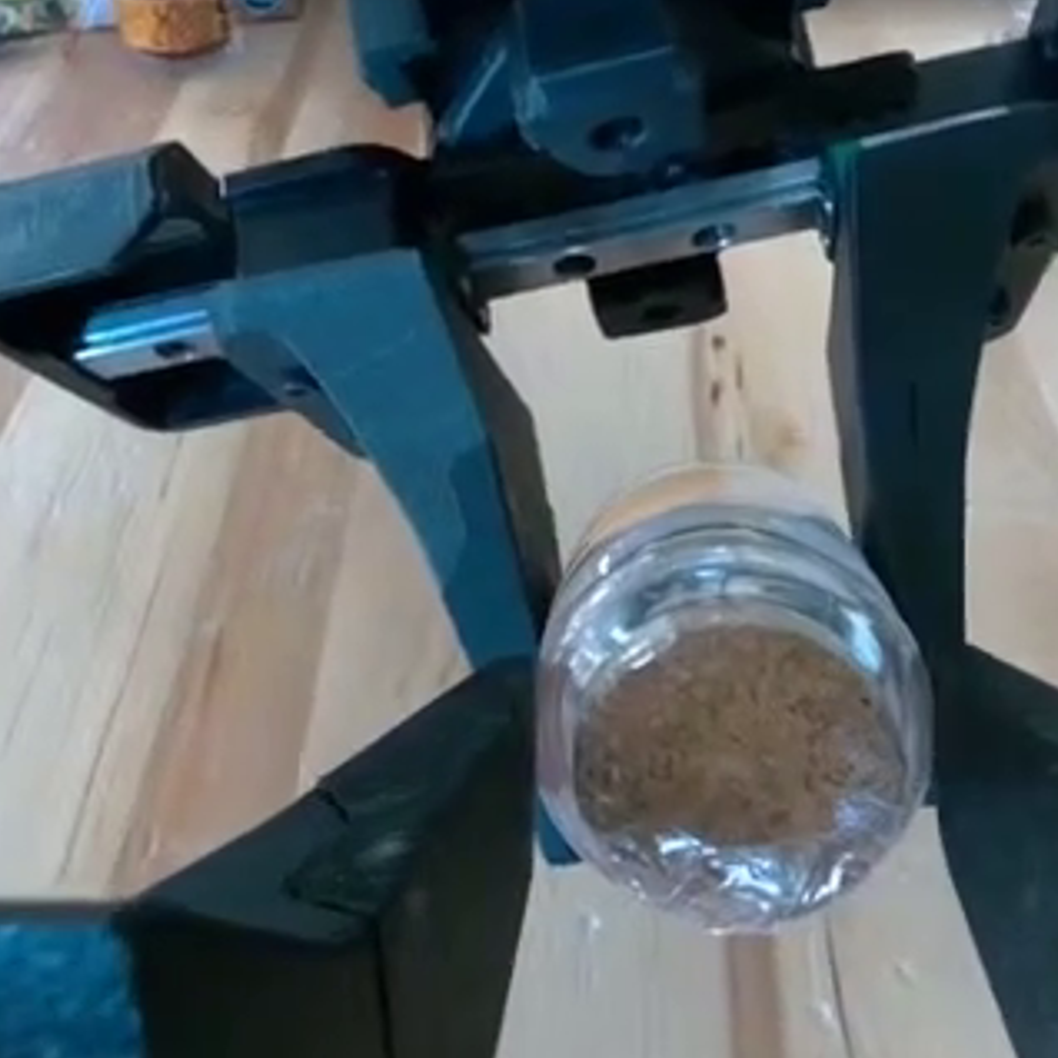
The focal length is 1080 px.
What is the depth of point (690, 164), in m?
0.144
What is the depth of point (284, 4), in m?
0.415
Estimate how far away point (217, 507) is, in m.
0.249
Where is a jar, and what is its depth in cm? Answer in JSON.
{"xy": [733, 683], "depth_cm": 9.5}
